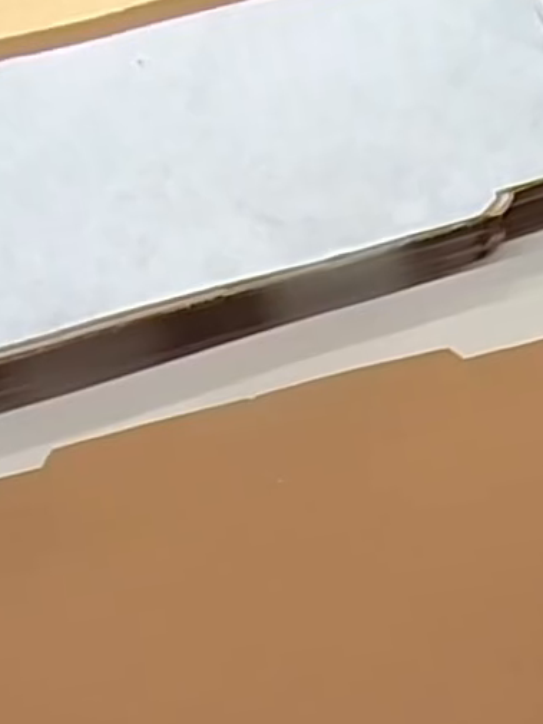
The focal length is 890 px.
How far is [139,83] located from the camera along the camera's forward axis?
477mm

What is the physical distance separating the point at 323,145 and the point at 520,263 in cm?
11.9

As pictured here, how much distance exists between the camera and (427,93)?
47.5cm

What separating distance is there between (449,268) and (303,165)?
90mm

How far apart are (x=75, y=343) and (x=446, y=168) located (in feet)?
0.663

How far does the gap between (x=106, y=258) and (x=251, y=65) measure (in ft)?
0.453

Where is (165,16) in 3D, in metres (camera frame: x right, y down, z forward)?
(-0.059, -0.192, 0.503)

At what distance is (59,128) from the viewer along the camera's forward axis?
0.467m

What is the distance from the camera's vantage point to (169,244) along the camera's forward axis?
16.99 inches

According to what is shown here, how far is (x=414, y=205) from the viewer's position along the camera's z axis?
0.441m

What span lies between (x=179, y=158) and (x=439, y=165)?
5.14 inches

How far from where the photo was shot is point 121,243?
1.422 feet

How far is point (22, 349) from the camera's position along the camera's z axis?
411 millimetres

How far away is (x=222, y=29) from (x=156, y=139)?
8.2 centimetres

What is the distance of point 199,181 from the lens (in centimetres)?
44.9

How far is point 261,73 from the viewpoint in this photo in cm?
47.9

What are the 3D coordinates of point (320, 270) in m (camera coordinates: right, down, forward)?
(0.023, -0.044, 0.429)

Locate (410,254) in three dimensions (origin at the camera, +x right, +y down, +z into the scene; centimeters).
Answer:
(6.7, -5.2, 43.8)
